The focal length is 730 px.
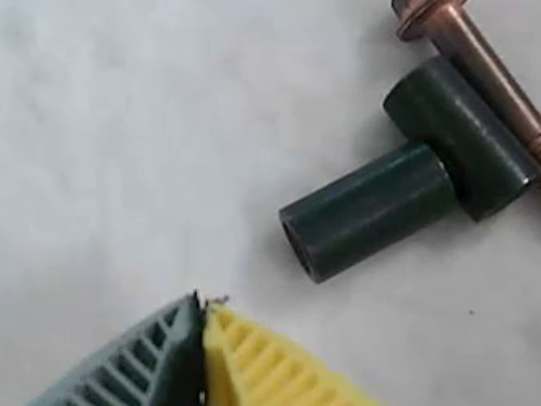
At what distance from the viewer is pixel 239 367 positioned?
116 millimetres

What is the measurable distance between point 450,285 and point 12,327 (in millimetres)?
104

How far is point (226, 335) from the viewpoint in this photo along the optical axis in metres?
0.125

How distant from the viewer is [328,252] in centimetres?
16.4

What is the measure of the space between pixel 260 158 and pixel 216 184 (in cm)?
1.3

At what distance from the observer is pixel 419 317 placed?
170mm

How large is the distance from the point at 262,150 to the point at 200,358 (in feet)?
0.228

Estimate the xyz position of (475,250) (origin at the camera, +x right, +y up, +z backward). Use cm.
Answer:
(4.8, -1.1, -17.5)

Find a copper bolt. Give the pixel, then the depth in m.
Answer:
(512, 111), 0.173 m

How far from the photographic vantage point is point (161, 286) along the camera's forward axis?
0.173 m

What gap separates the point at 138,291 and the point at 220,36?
0.070 metres

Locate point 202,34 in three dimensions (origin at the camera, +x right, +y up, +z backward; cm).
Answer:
(-1.8, 4.5, -19.3)

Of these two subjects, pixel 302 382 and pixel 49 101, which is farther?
pixel 49 101

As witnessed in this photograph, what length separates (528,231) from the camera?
0.573 ft

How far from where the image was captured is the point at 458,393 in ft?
0.543

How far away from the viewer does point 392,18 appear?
19.1cm

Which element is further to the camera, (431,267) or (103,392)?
(431,267)
